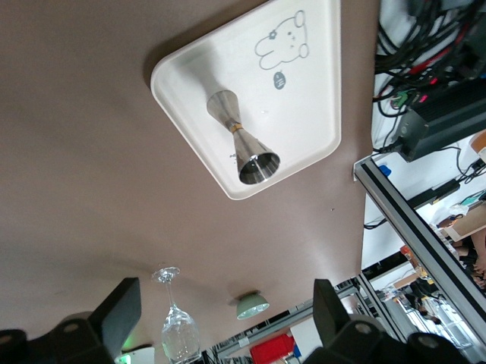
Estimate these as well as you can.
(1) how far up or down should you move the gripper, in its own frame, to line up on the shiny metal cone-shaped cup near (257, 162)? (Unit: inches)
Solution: Shift 2.9in up.
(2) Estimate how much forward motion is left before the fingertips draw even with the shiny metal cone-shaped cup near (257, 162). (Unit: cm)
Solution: Still 14.3cm.
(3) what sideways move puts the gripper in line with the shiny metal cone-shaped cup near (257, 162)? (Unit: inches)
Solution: Close to 0.9in right.
